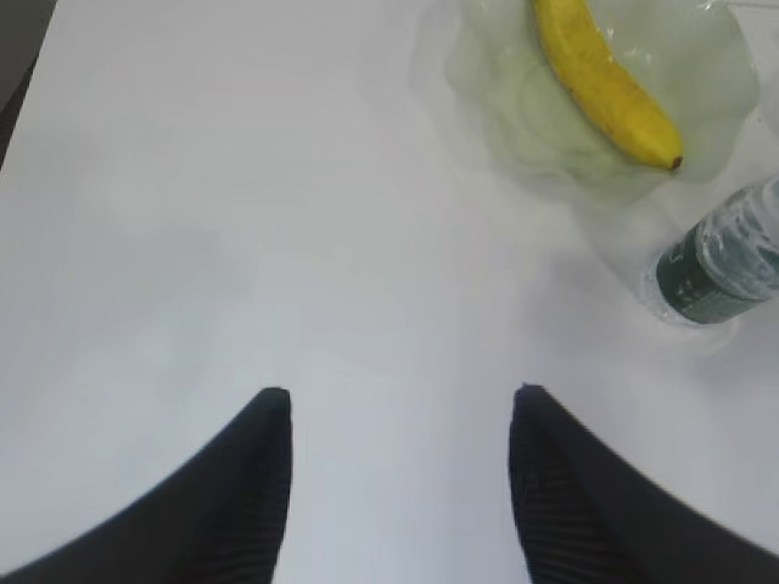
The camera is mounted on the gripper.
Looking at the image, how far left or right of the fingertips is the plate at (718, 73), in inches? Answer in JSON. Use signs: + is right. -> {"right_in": 9.1}
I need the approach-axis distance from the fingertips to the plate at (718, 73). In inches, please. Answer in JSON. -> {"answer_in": 14.1}
